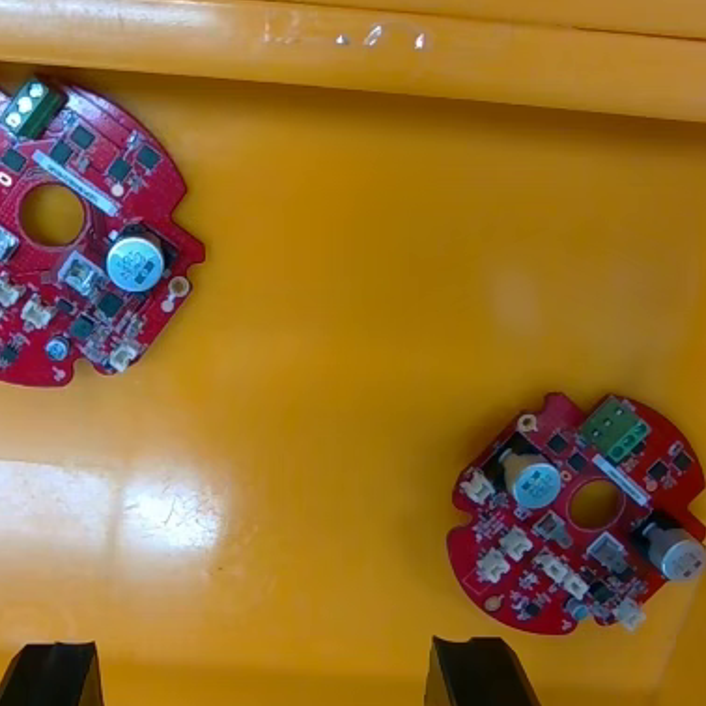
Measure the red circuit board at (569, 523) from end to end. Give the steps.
Real size: about 9.0 cm
Endpoints: (493, 616), (658, 415)
Apparent size = sqrt((658 - 493)^2 + (616 - 415)^2) = 260 px
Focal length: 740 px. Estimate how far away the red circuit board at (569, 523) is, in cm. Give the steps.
Distance from the camera = focal length * real size / apparent size = 740 * 9.0 / 260 = 25.6 cm
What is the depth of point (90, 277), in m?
0.218
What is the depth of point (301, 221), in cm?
22.1
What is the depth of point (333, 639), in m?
0.284
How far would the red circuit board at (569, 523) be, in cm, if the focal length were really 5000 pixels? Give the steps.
Distance from the camera = focal length * real size / apparent size = 5000 * 9.0 / 260 = 173.1 cm
